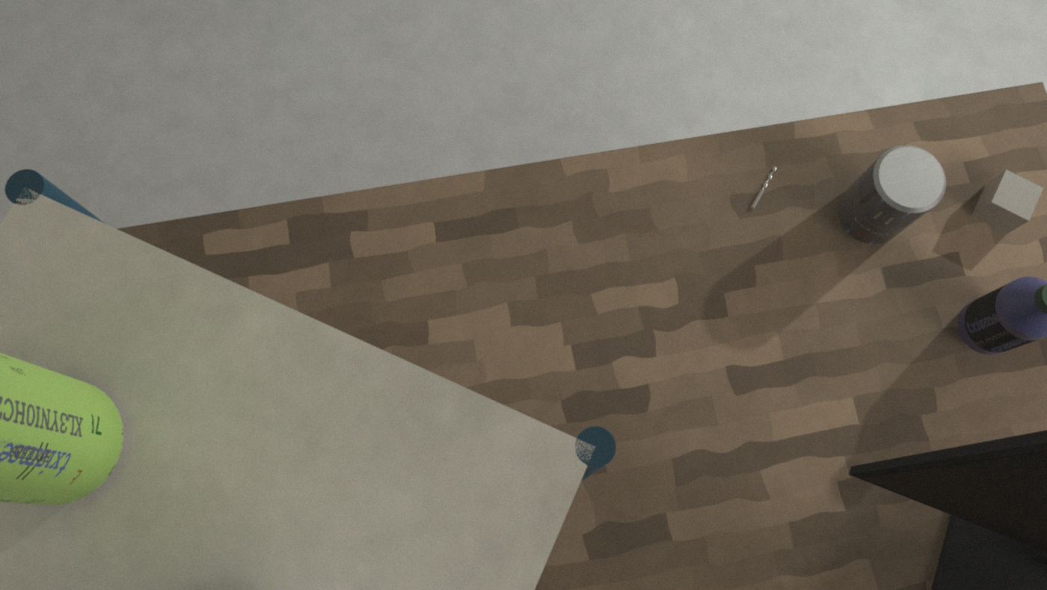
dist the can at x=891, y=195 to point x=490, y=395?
46.0 cm
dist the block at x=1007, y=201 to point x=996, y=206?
1.2 cm
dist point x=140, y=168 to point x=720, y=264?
134.4 cm
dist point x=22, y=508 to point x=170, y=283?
11.3 cm
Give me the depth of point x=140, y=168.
184.4 cm
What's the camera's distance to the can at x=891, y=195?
89.7 cm
